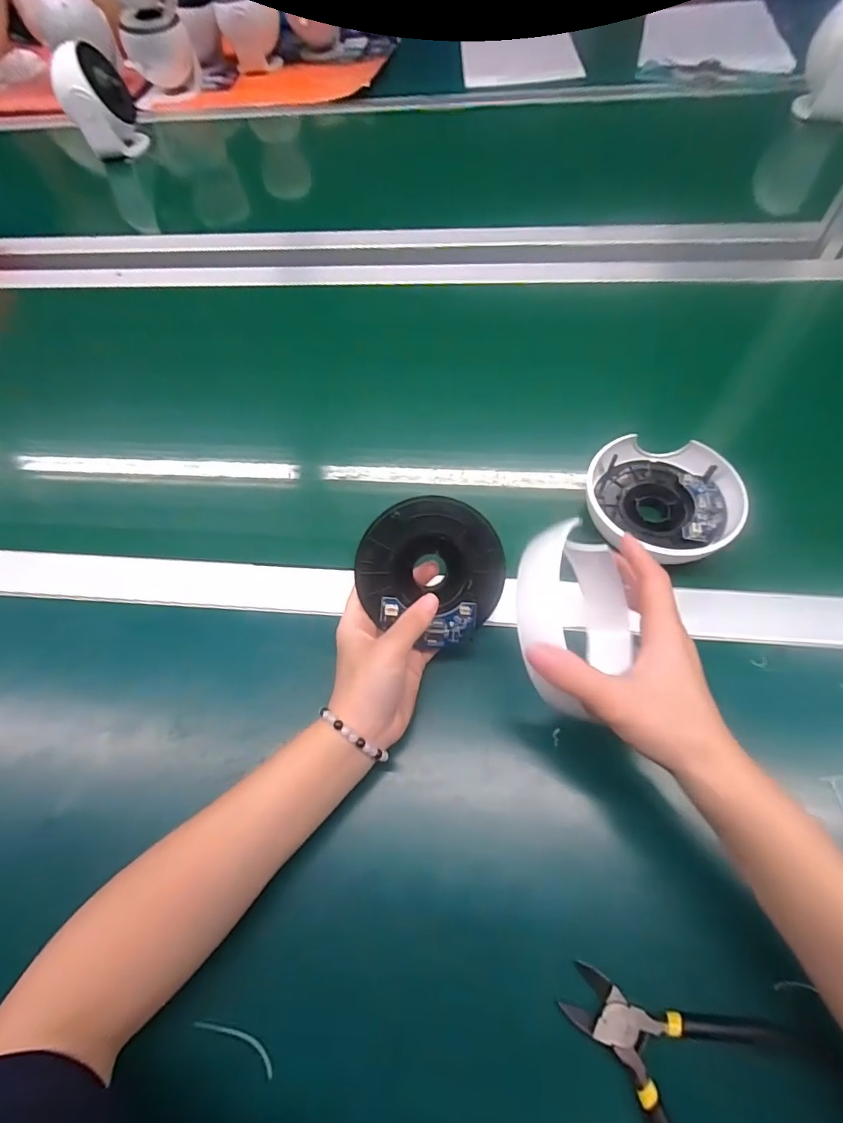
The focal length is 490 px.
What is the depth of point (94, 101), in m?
0.744
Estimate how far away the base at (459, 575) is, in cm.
33.6
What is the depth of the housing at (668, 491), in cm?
40.2
